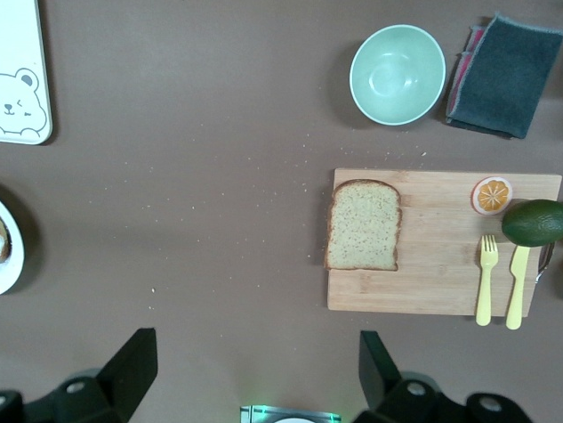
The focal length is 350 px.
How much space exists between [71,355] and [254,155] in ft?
1.75

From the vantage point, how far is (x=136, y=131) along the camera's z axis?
531 mm

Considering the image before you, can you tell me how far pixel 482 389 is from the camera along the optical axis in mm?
616

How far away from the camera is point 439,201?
513 mm

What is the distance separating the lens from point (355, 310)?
0.57 meters

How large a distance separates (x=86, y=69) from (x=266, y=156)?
29.6cm

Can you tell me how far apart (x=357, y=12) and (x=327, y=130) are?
0.530 ft

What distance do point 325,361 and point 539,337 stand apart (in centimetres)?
36.9

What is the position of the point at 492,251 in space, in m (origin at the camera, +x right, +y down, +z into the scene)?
(0.323, 0.061, 0.520)

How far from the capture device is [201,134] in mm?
525

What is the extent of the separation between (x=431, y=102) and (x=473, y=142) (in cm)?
11.5

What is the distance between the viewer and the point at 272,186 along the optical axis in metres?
0.54

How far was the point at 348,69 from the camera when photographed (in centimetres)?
48.5

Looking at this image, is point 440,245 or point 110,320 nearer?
point 440,245

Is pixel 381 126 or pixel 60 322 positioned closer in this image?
pixel 381 126

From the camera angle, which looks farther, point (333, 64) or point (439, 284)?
point (439, 284)

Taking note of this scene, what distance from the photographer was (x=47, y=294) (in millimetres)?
626

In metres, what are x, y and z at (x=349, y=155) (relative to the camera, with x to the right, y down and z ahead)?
(0.103, -0.085, 0.519)

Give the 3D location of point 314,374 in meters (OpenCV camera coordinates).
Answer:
(0.061, 0.302, 0.633)

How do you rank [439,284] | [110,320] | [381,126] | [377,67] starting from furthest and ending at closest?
[110,320]
[439,284]
[381,126]
[377,67]

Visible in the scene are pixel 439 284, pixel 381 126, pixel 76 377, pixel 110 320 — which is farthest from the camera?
pixel 76 377

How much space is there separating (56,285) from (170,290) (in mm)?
212

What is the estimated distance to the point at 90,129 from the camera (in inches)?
21.07
